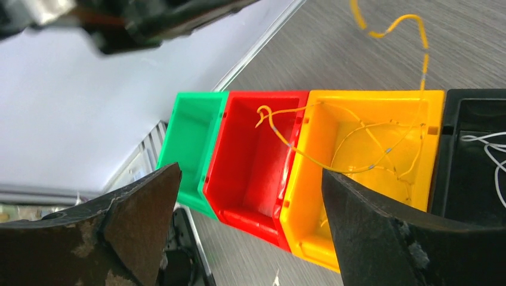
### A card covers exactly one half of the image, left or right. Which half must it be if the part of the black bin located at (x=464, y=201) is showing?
left

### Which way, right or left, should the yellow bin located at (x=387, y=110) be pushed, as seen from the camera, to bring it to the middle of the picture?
left

